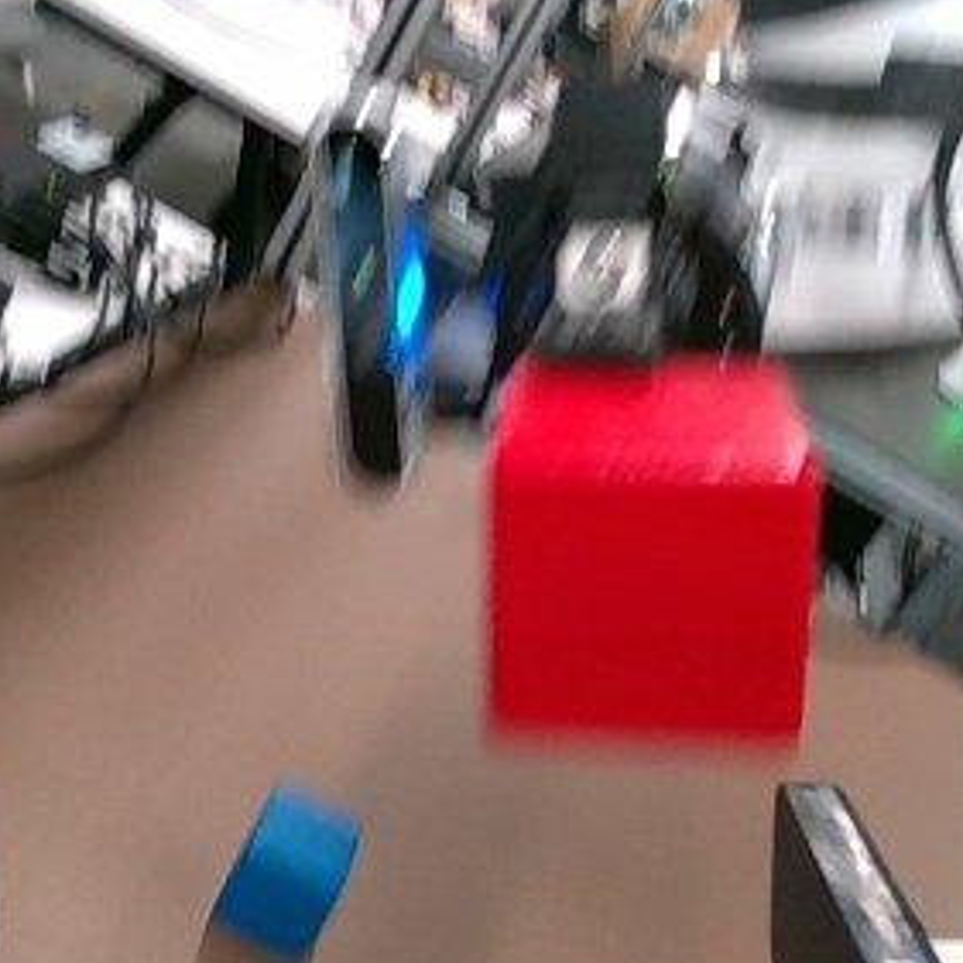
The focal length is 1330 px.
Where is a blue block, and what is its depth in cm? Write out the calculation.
Location: (293, 875)
Opposite edges: (251, 948), (328, 806)
Span in the image = √((328 - 251)² + (948 - 806)²) = 162 px
Physical span ≈ 7.3 cm
Depth = focal length × physical span / span in the image = 1330 × 7.3 / 162 = 59.9 cm
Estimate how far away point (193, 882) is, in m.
0.648
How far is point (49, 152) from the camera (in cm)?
127.1
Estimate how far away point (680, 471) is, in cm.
28.5
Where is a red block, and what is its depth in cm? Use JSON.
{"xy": [645, 550], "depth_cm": 28.8}
